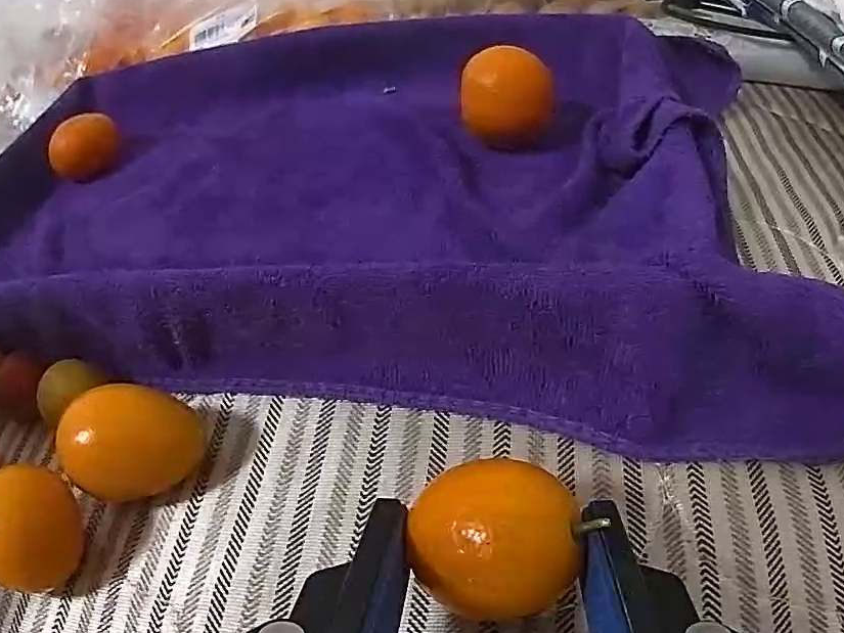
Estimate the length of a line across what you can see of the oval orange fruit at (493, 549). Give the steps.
Actual size ≈ 2.9 cm
Edges: (493, 458), (493, 621)
Apparent size = 621 - 458 = 163 px
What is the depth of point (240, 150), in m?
0.268
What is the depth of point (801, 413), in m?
0.142
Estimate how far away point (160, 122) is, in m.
0.302
